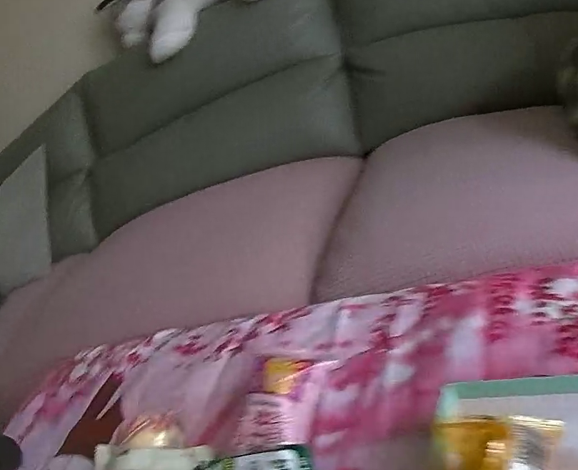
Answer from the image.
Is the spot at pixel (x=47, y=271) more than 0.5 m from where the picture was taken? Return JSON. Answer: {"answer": true}
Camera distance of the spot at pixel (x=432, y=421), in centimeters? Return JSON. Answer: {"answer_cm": 24.2}
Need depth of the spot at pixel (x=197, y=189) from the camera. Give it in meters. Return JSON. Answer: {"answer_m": 1.063}
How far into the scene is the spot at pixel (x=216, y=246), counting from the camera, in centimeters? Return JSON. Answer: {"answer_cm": 69.1}
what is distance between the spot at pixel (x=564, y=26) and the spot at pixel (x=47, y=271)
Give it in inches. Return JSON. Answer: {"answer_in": 56.5}
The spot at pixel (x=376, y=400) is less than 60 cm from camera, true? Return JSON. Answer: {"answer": true}
